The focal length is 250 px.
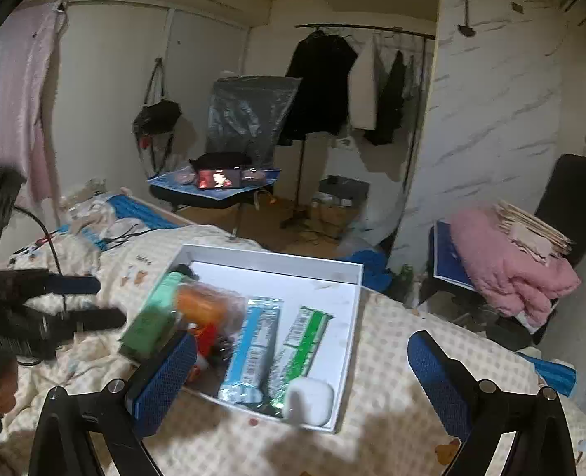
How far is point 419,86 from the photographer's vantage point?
112.1 centimetres

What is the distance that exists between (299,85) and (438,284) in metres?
1.00

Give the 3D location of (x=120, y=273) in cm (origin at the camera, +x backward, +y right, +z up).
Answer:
(-40.9, -33.6, -6.1)

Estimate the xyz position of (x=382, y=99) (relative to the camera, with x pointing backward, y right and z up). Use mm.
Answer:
(-1117, 451, 725)

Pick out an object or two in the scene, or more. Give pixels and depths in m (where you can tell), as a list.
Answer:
- quilt (382, 451): 0.154 m
- white case (309, 401): 0.198 m
- pink blanket (509, 257): 0.399 m
- lit tablet (217, 178): 0.879 m
- rack (365, 28)

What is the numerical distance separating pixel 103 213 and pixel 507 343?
1.47 m

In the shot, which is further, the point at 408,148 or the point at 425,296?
the point at 408,148

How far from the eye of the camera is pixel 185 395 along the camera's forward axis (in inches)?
8.73

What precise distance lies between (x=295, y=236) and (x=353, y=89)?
97.6 cm

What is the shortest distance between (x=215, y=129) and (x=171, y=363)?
129.5 cm

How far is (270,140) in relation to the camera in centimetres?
110.8

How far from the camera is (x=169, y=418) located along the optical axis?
0.20 m

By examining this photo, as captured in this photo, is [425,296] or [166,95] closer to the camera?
[425,296]

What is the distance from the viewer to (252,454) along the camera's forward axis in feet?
0.54

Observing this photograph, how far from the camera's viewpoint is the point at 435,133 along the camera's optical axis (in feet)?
3.07

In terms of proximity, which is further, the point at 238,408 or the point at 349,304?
the point at 349,304

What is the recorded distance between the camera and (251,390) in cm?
20.0

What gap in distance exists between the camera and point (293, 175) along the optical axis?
71.45 inches
